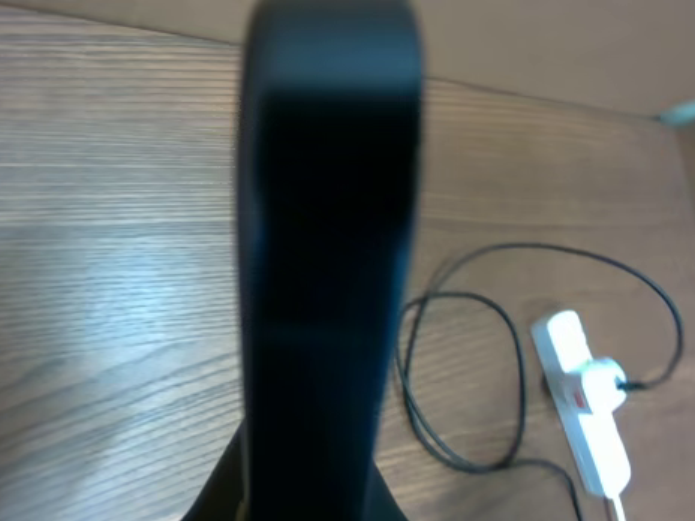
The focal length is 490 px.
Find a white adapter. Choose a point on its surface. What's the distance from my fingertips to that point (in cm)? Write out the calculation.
Where the fingertips would meet: at (273, 442), depth ≈ 9.5 cm
White adapter: at (584, 379), depth ≈ 50.1 cm
Forward = object depth − fingertip depth = 50.1 − 9.5 = 40.6 cm
Right of the fingertips ≈ 31.8 cm
Down from the fingertips ≈ 8.0 cm
Distance = √(forward² + right² + down²) = √(40.6² + 31.8² + 8.0²) = 52.2 cm
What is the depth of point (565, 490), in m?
0.533
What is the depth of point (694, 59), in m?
0.589
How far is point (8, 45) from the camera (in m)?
0.343
